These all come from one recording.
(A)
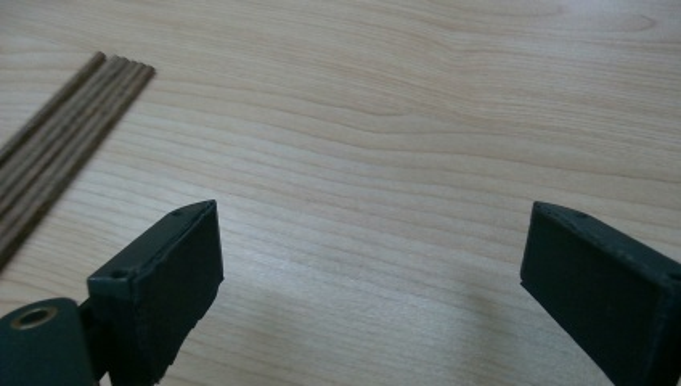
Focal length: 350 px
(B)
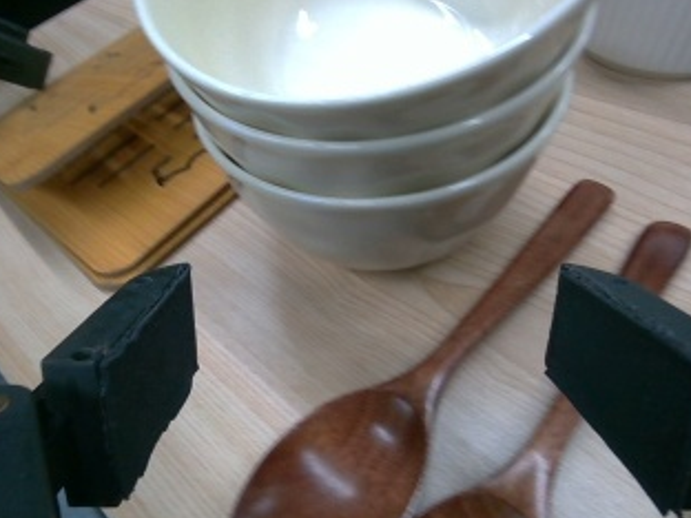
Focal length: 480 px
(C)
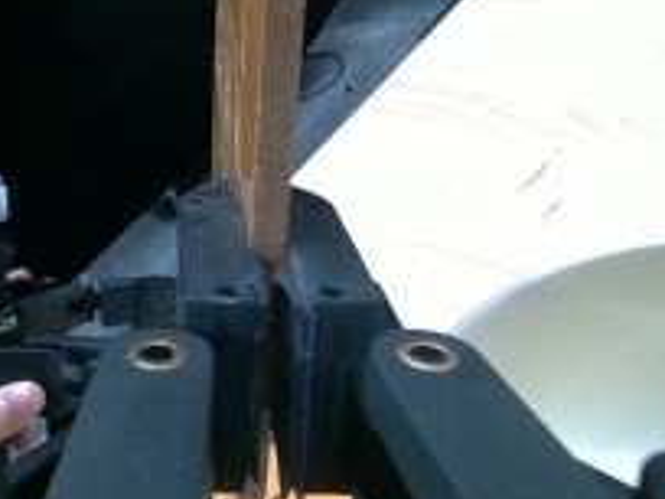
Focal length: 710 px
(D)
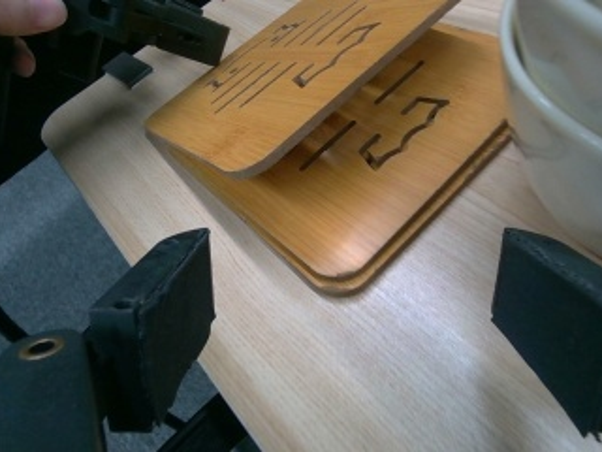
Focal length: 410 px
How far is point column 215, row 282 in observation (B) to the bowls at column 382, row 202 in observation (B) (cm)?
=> 9.7
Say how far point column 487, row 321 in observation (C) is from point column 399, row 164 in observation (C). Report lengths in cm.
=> 26.3
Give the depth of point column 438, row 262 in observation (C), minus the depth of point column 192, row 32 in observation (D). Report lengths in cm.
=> 14.0
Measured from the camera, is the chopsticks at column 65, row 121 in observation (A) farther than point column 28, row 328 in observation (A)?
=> yep
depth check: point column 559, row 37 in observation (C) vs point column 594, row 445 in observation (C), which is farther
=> point column 559, row 37 in observation (C)
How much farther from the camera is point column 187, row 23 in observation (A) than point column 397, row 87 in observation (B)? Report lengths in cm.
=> 9.9
